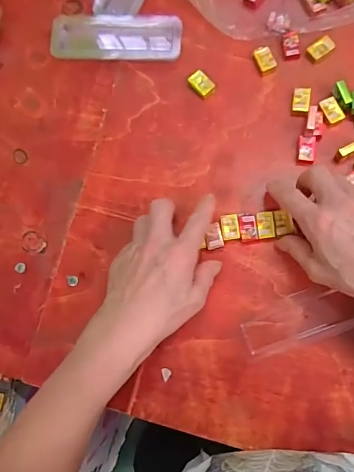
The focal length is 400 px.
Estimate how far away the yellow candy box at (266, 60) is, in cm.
41.0
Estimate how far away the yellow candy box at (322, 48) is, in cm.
40.7
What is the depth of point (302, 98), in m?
0.396
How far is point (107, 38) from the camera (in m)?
0.420
